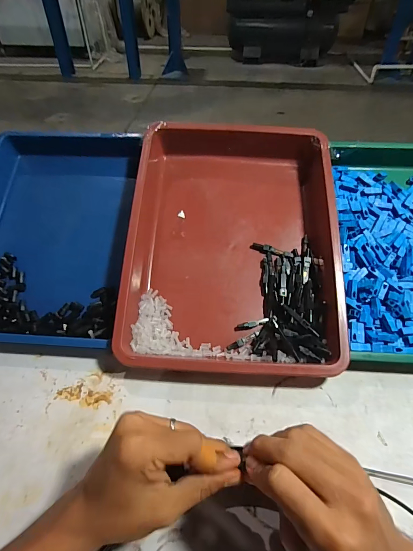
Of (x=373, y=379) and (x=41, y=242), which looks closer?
(x=373, y=379)

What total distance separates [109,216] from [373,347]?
1.344 ft

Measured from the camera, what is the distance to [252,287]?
17.34 inches

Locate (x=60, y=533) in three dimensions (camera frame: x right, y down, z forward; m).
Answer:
(-0.102, 0.180, 0.226)

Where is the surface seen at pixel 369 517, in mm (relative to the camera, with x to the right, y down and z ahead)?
(96, 142, 189)

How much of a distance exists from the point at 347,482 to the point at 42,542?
20.9 cm

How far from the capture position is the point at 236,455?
9.71 inches

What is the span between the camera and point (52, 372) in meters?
0.389

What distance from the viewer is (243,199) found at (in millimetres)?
485

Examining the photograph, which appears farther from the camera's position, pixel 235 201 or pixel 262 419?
pixel 235 201

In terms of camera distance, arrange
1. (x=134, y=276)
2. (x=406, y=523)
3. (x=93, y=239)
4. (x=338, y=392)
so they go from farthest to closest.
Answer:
(x=93, y=239), (x=134, y=276), (x=338, y=392), (x=406, y=523)

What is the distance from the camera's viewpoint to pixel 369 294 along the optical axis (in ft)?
1.352

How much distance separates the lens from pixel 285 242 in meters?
0.460

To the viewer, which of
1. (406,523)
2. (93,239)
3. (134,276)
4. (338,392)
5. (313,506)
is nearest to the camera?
(313,506)

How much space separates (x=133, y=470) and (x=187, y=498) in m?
0.049

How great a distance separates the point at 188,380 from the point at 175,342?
1.92 inches

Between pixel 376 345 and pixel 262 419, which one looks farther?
pixel 376 345

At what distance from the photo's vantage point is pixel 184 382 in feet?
1.296

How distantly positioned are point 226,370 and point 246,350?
37 millimetres

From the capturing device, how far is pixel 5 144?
19.18 inches

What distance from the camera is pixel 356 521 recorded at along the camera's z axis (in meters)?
0.186

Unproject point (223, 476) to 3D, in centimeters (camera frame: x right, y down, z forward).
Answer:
(1.3, 14.8, 23.9)

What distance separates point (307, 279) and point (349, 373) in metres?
0.125
